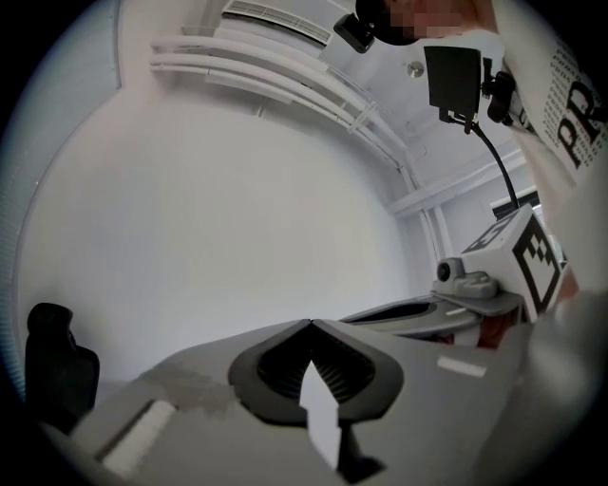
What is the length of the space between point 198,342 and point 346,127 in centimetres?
228.5

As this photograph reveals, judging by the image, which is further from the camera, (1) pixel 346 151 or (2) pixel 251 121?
(1) pixel 346 151

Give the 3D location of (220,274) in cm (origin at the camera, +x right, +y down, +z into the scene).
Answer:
(-46.4, 17.0, 70.0)

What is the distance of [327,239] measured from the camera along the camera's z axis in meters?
1.129

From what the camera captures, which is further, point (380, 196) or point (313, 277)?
point (380, 196)

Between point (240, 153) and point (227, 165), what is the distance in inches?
6.64

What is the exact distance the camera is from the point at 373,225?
1517 millimetres

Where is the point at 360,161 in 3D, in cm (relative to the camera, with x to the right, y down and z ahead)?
(76.2, -116.0, 180.4)

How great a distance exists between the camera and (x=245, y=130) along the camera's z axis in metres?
1.009

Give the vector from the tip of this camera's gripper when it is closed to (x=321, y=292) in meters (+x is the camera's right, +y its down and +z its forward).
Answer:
(0.097, 0.297, 0.871)

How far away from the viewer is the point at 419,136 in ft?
5.202

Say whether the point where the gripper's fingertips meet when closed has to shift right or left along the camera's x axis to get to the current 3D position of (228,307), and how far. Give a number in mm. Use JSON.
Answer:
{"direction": "left", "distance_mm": 426}

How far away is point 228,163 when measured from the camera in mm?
868

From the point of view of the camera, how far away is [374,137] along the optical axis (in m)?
1.462

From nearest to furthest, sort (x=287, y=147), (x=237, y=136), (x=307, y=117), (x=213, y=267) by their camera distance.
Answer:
(x=213, y=267)
(x=237, y=136)
(x=287, y=147)
(x=307, y=117)

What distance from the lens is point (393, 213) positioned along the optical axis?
1.798 meters

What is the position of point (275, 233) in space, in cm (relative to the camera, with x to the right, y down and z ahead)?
(-20.7, -6.2, 92.1)

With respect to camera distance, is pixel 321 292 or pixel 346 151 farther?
pixel 346 151

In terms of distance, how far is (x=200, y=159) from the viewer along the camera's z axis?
0.772 metres

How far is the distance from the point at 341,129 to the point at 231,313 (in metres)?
2.622

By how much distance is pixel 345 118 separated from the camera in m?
1.267

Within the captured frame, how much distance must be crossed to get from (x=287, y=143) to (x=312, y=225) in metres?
0.849

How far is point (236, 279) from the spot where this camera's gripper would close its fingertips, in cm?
75.6

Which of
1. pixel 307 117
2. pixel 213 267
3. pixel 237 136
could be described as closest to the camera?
pixel 213 267

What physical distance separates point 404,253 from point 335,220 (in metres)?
1.243

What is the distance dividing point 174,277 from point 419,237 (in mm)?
2566

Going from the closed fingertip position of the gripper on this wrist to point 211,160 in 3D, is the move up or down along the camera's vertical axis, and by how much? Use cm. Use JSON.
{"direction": "up", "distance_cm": 63.0}
